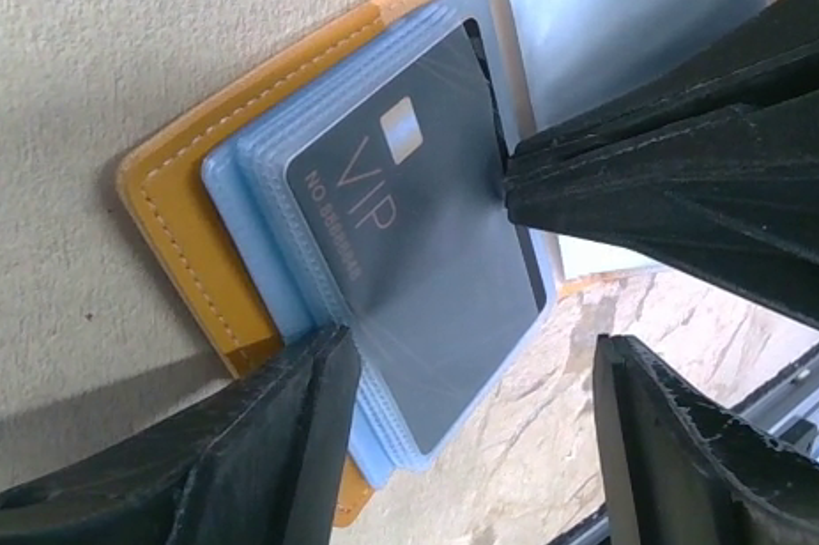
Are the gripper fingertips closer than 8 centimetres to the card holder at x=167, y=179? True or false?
True
